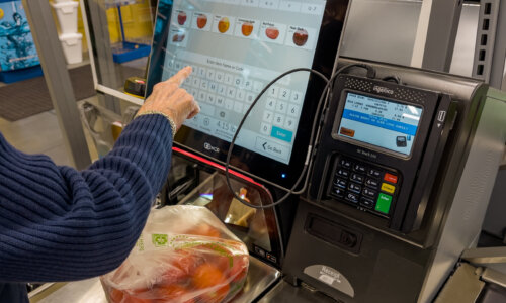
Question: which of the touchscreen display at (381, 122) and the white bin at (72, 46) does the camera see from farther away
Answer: The white bin

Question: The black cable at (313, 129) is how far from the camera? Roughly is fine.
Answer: Approximately 693 mm

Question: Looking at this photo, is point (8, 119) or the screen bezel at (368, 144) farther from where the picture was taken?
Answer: Point (8, 119)

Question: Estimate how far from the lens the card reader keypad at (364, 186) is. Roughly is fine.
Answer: Approximately 648 mm

